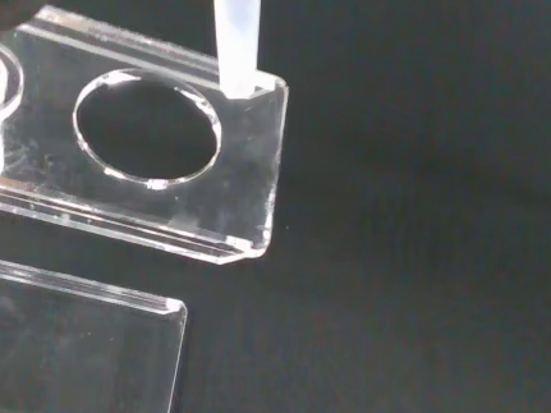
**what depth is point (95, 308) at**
About 40.8 cm

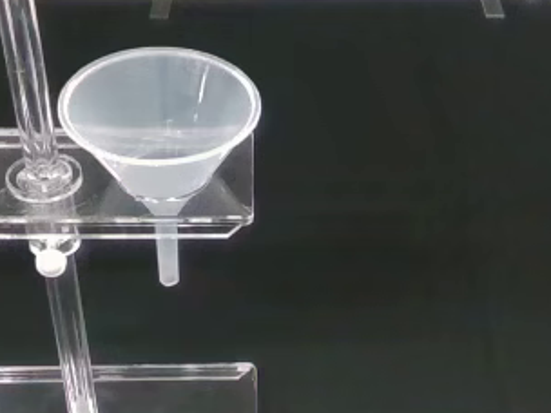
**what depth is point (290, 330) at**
About 70.7 cm

